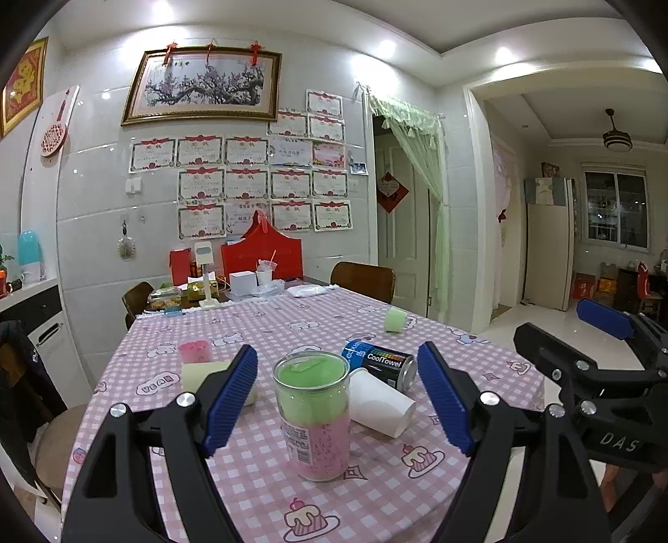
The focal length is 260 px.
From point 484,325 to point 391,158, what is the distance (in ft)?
6.317

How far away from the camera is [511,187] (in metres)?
2.364

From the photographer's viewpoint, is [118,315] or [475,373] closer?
[475,373]

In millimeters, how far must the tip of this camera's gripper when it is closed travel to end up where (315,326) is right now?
554

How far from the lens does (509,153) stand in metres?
2.286

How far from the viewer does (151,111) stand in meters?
0.922

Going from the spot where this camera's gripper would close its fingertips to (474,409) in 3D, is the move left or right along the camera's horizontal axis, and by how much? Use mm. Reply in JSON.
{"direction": "right", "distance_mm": 47}

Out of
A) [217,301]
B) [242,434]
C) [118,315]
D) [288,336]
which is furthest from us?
[118,315]

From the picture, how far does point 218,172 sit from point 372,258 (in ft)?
3.899

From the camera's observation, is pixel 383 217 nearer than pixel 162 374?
No

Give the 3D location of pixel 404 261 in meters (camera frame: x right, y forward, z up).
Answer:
(0.694, 2.552, 0.179)

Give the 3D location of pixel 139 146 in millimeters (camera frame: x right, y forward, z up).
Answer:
(-1075, 957, 724)

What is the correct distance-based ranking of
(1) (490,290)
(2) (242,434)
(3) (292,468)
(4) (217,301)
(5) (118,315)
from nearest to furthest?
(3) (292,468)
(2) (242,434)
(4) (217,301)
(5) (118,315)
(1) (490,290)

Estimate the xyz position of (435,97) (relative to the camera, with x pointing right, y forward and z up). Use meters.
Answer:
(1.019, 2.018, 1.862)

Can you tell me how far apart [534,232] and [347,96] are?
2.895 meters

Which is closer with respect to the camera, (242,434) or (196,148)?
(242,434)

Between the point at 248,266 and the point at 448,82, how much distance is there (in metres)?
2.546

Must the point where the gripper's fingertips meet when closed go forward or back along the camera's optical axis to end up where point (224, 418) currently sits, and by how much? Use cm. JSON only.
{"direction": "back", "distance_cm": 5.6}

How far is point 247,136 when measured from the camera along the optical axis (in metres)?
1.272

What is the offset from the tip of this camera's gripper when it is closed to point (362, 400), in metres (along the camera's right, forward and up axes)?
(0.032, 0.153, -0.110)

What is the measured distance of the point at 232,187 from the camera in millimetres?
1290

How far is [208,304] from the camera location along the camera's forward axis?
855 millimetres

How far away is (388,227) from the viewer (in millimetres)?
2591

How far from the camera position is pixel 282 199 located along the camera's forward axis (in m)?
1.453

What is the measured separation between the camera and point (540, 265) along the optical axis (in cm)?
264.9

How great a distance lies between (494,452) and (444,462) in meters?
0.244

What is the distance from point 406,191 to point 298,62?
1586 mm
